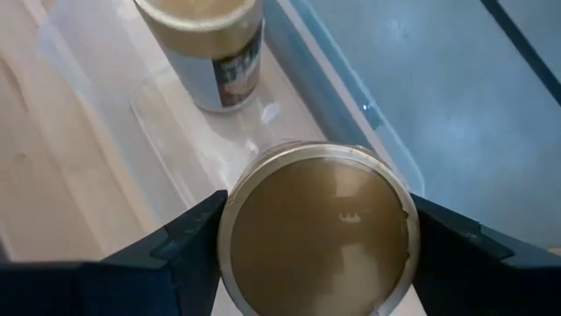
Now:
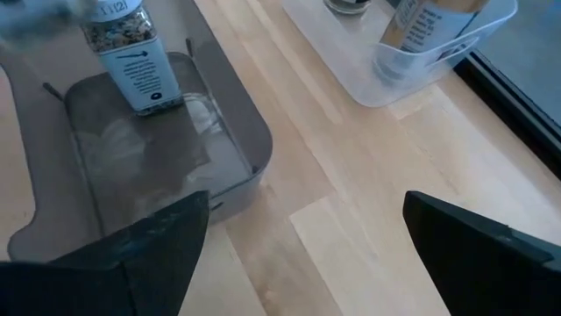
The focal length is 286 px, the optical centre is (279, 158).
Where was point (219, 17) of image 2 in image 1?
[36, 120]
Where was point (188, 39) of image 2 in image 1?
out of view
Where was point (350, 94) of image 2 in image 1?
hidden
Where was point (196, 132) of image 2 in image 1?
out of view
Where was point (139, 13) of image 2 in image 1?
out of view
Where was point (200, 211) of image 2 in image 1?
on the gripper
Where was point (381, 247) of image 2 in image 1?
out of view
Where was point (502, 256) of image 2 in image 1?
on the gripper
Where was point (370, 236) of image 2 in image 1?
out of view
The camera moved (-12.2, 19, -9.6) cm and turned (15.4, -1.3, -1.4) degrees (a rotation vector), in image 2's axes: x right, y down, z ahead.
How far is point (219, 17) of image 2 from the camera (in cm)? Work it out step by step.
Same point in image 1: (36, 120)
Lens distortion: small
Without the rotation = (36, 120) rotated by (-15.4, 1.3, 1.4) degrees = (47, 192)
Parallax in y = 192 - 17 = 175 px
Pixels from centre = 192 - 158 = 34 px
Depth = (focal length * move down - pixels from centre * move ahead) / parallax = (286 * 19 - 34 * (-9.6)) / 175 = (5434 - (-326.4)) / 175 = 5760.4 / 175 = 32.9 cm
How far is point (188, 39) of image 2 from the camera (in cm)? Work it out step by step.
Same point in image 1: out of view, so can't triangulate
Estimated depth ≈ 27.1 cm
